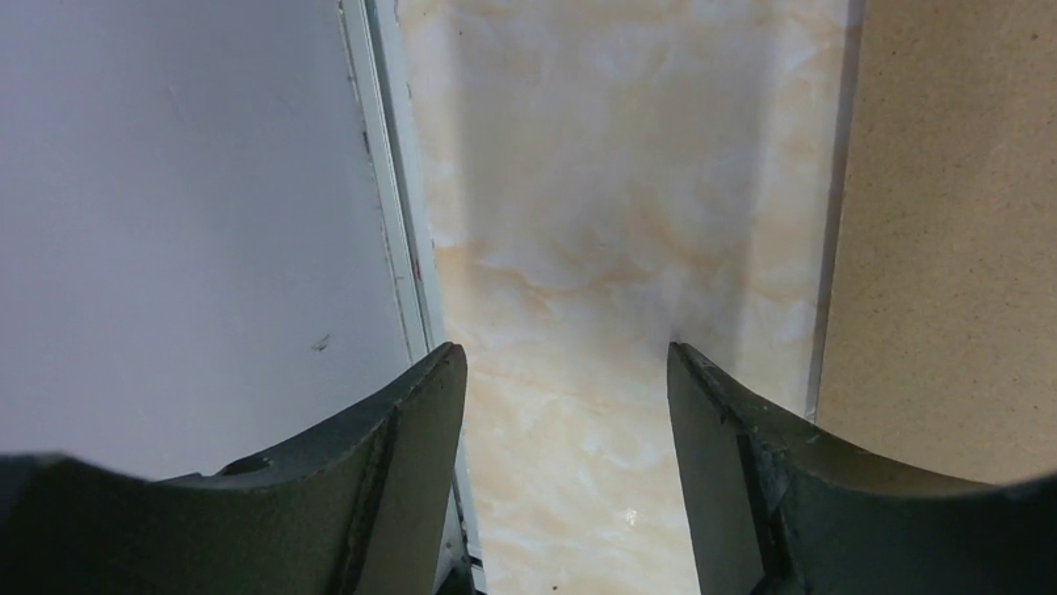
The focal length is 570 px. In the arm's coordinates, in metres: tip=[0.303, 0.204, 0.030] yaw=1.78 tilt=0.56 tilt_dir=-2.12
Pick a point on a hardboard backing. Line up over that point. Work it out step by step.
Hardboard backing: at (968, 378)
Spot straight below the gripper: (585, 329)
Offset right in the picture ≈ 0.090 m
Offset up in the picture ≈ 0.011 m (measured in the arm's xy plane; from this camera angle, the point appears below the landing spot)
Picture right, in the arm's axes = (cos(yaw), sin(yaw)) = (cos(1.78), sin(1.78)) = (-0.208, 0.978)
Picture up, in the arm's axes = (-sin(yaw), cos(yaw)) = (-0.978, -0.208)
Move = offset right × picture right + offset up × picture up = 0.090 × (-0.208, 0.978) + 0.011 × (-0.978, -0.208) = (-0.029, 0.086) m
Target = tip + move = (0.303, 0.204) + (-0.029, 0.086) = (0.274, 0.290) m
Distance to move = √((-0.029)² + 0.086²) = 0.091 m
Lined up before moving (within 0.02 m)? 0.091 ≥ 0.02, so no
